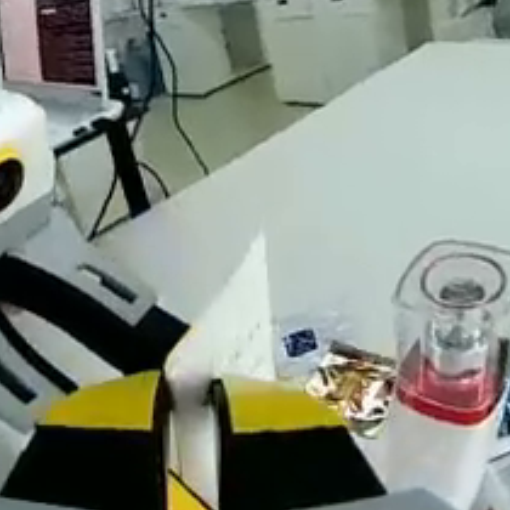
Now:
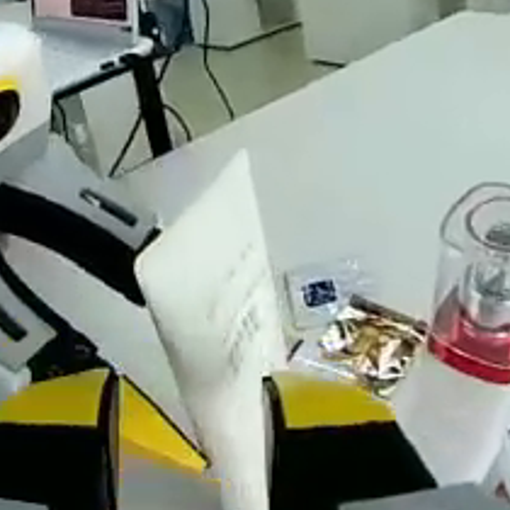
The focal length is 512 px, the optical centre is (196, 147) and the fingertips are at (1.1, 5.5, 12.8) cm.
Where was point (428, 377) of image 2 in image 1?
[400, 424]
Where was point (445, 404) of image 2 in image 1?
[417, 448]
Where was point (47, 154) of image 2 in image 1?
[49, 225]
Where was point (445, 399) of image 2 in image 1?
[416, 443]
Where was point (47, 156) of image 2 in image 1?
[49, 228]
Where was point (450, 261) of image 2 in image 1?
[409, 319]
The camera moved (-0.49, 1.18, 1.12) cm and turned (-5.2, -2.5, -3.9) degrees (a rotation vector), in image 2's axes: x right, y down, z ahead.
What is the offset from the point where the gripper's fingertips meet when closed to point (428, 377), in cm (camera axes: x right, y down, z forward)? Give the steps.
Same point in image 1: (400, 424)
Lens distortion: too large to triangulate
Depth ≈ 14.4 cm
Right of the camera ≈ 7.7 cm
Down from the camera ≈ 7.6 cm
From the fingertips = (right, down, depth) - fingertips = (7.7, 7.6, 14.4) - (1.1, 5.5, 12.8) = (6.6, 2.1, 1.6) cm
Between the fingers? no
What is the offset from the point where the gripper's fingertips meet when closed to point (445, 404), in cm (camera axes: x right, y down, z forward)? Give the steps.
Same point in image 1: (417, 448)
Lens distortion: too large to triangulate
Depth ≈ 14.0 cm
Right of the camera ≈ 8.3 cm
Down from the camera ≈ 8.6 cm
From the fingertips = (right, down, depth) - fingertips = (8.3, 8.6, 14.0) - (1.1, 5.5, 12.8) = (7.2, 3.1, 1.2) cm
Between the fingers? no
